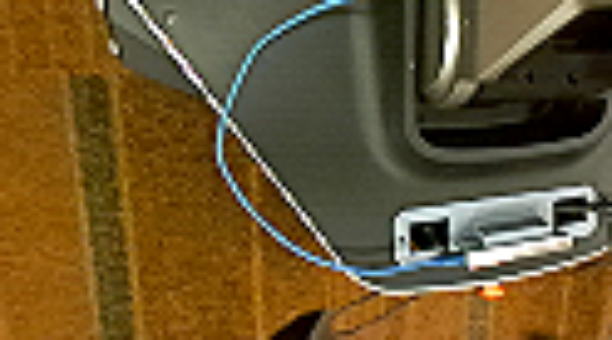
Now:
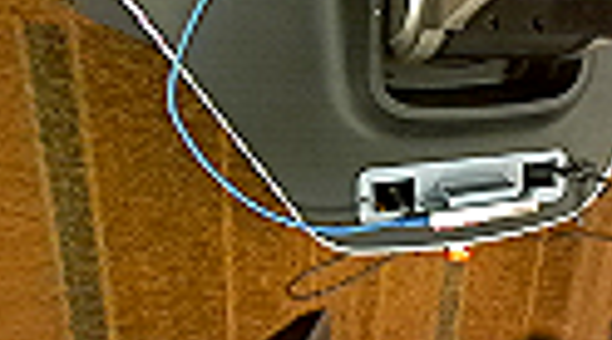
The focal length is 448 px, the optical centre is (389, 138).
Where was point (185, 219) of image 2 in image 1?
[215, 258]
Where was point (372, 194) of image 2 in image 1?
[408, 234]
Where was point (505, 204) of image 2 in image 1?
[533, 243]
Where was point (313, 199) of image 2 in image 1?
[351, 240]
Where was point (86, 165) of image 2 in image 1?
[123, 208]
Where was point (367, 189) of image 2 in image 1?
[404, 229]
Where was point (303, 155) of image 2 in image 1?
[342, 199]
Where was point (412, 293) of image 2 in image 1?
[438, 328]
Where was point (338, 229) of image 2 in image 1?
[376, 269]
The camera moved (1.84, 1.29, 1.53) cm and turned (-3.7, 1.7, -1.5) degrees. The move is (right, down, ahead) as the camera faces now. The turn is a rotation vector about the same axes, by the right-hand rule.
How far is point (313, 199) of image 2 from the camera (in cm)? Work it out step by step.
Match in image 1: (351, 240)
Lens distortion: small
Corrected for the turn = (351, 240) rotated by (3.7, -1.7, 1.5) degrees = (336, 209)
Shift in x = 336 − 313 = 23 px
Pixels from centre = 336 − 389 = -53 px
Depth = (focal length × move right − pixels from centre × move ahead) / shift = (448 × 1.84 − (-53) × 1.53) / 23 = (824.32 − (-81.09)) / 23 = 905.41 / 23 = 39.4 cm
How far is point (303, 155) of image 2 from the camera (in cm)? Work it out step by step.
Match in image 1: (342, 199)
Lens distortion: small
Corrected for the turn = (342, 199) rotated by (3.7, -1.7, 1.5) degrees = (328, 168)
Shift in x = 328 − 303 = 25 px
Pixels from centre = 328 − 389 = -61 px
Depth = (focal length × move right − pixels from centre × move ahead) / shift = (448 × 1.84 − (-61) × 1.53) / 25 = (824.32 − (-93.33)) / 25 = 917.65 / 25 = 36.7 cm
